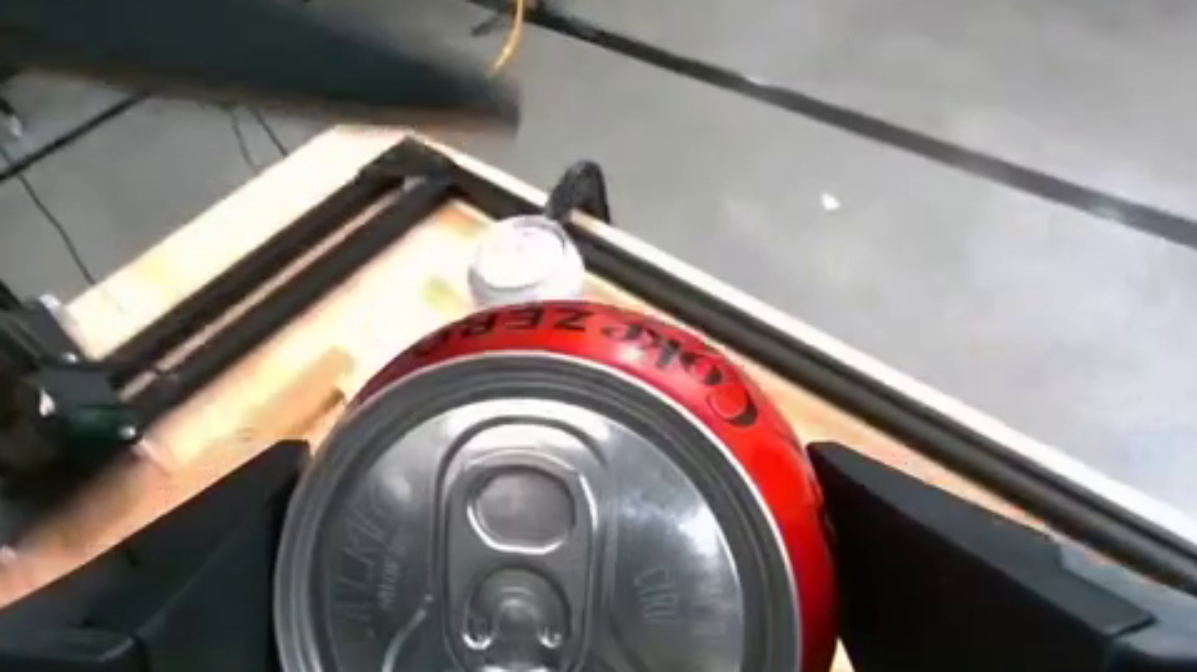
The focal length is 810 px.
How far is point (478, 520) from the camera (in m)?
0.09
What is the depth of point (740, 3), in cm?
242.5
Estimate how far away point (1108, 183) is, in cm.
168.6
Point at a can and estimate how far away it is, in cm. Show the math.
Pixel: (553, 585)
Endpoints: (283, 543), (825, 543)
Apparent span = 825 - 283 = 542 px
Physical span ≈ 5.8 cm
Distance = focal length × physical span / apparent span = 810 × 5.8 / 542 = 8.7 cm
